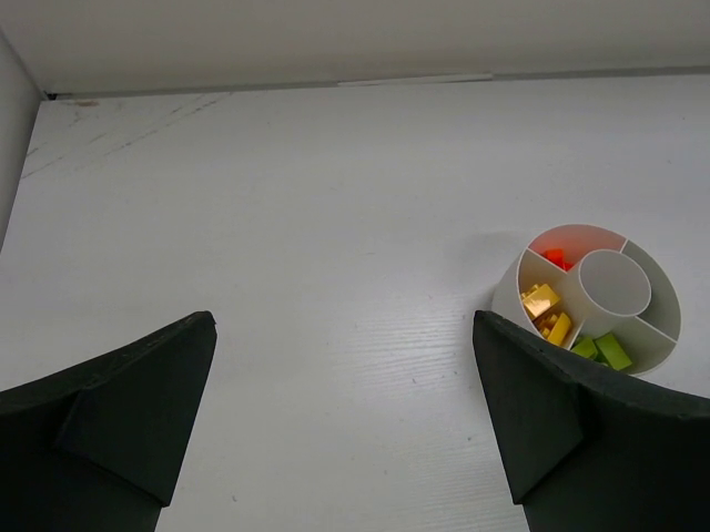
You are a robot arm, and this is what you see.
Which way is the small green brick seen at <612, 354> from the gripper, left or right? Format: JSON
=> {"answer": "right"}
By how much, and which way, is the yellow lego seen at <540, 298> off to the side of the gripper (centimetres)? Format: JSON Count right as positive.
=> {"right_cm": 16.5}
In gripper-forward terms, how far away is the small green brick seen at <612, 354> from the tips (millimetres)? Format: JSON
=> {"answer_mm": 106}
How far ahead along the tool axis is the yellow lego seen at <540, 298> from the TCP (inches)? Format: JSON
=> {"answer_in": 5.4}
